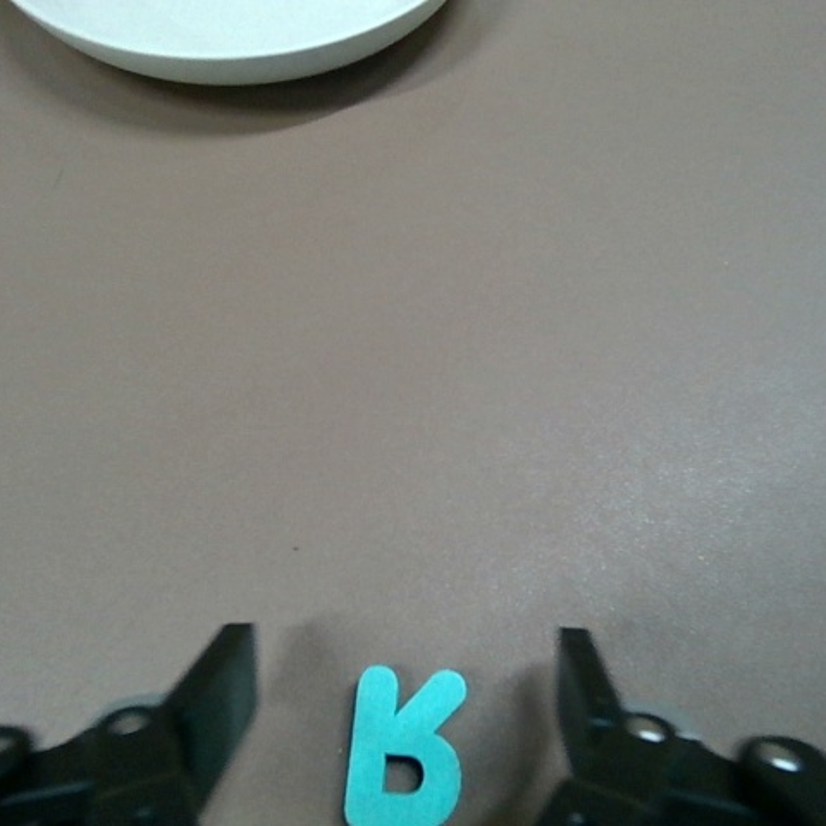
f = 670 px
Q: Turned upside down by a half turn, would the image show the plate at (150, 30) in its left half?
A: no
Q: If the image centre were the origin and the x-axis pointed left, would the plate at (150, 30)'s x value be negative or positive?
A: positive
